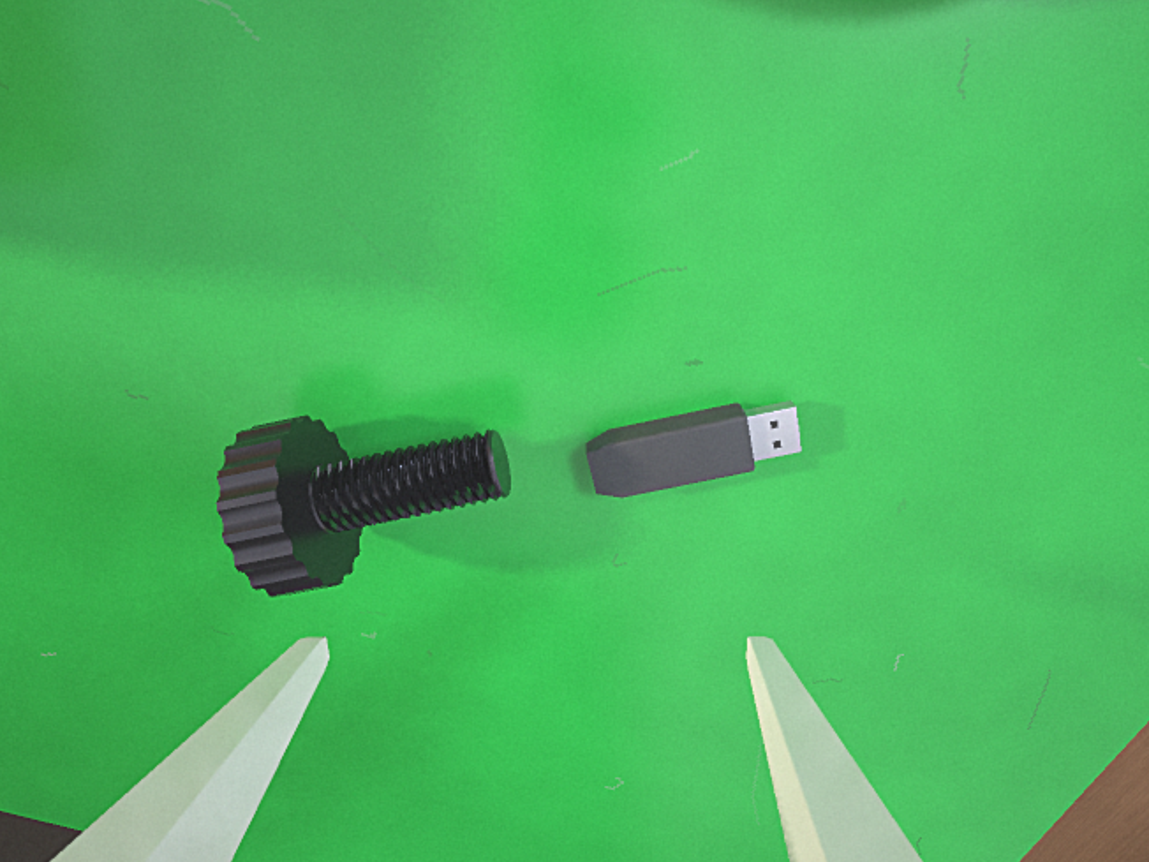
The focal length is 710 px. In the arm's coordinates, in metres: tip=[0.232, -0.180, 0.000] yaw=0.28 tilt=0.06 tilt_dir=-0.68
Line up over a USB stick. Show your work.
USB stick: pixel (691, 448)
Where the gripper would land: (558, 445)
Error right in the image ≈ 0.032 m
Error up in the image ≈ 0.003 m
Image right, in the arm's axes = (cos(yaw), sin(yaw)) = (cos(0.28), sin(0.28)) = (0.961, 0.276)
Image up, in the arm's axes = (-sin(yaw), cos(yaw)) = (-0.276, 0.961)
Move = error right · image right + error up · image up = 0.032 · (0.961, 0.276) + 0.003 · (-0.276, 0.961) = (0.030, 0.012) m
New position = tip + move = (0.232, -0.180) + (0.030, 0.012) = (0.262, -0.168) m
Length of the move = √(0.030² + 0.012²) = 0.032 m
Lined up before the move (within 0.02 m)? 0.032 ≥ 0.02, so no
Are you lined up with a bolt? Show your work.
Bolt: pixel (318, 501)
Where the gripper would land: (558, 445)
Error right in the image ≈ -0.050 m
Error up in the image ≈ 0.000 m
Image right, in the arm's axes = (cos(yaw), sin(yaw)) = (cos(0.28), sin(0.28)) = (0.961, 0.276)
Image up, in the arm's axes = (-sin(yaw), cos(yaw)) = (-0.276, 0.961)
Move = error right · image right + error up · image up = -0.050 · (0.961, 0.276) + 0.000 · (-0.276, 0.961) = (-0.048, -0.014) m
New position = tip + move = (0.232, -0.180) + (-0.048, -0.014) = (0.184, -0.194) m
Length of the move = √((-0.048)² + (-0.014)²) = 0.050 m
Lined up (within 0.02 m)? 0.050 ≥ 0.02, so no
